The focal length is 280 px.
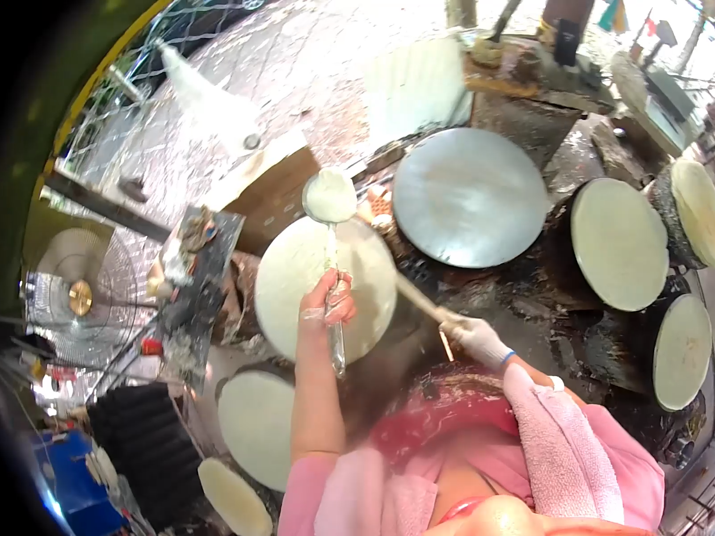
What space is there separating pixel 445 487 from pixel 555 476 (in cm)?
10.1

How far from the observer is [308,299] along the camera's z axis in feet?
1.227

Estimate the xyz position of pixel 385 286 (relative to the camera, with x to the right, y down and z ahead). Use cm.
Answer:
(6.3, 4.1, 62.1)

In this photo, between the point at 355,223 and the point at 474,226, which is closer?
the point at 474,226

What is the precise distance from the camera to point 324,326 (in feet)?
1.183

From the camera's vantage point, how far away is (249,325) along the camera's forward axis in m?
0.897

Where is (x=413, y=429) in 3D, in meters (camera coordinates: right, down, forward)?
(0.064, 0.204, 0.300)

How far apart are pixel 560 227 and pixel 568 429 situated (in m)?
0.612

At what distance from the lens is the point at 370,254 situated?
0.633 metres

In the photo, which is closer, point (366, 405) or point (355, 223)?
point (355, 223)

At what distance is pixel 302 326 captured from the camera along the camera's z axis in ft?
1.217

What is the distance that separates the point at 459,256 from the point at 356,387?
2.849 feet

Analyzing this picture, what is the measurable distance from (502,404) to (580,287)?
51.6cm

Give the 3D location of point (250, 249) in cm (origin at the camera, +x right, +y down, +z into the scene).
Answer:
(-70.5, -12.7, 170.3)

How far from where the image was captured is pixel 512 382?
11.70 inches

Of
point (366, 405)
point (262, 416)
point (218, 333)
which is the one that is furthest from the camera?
point (366, 405)

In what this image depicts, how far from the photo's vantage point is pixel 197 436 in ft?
5.445

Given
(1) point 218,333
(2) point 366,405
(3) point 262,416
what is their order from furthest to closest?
(2) point 366,405 → (1) point 218,333 → (3) point 262,416

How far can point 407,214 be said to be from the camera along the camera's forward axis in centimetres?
66.3

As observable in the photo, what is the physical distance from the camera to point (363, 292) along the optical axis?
0.634m

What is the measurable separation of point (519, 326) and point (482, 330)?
93.4 cm

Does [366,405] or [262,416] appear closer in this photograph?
[262,416]

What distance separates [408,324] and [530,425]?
105.3 cm
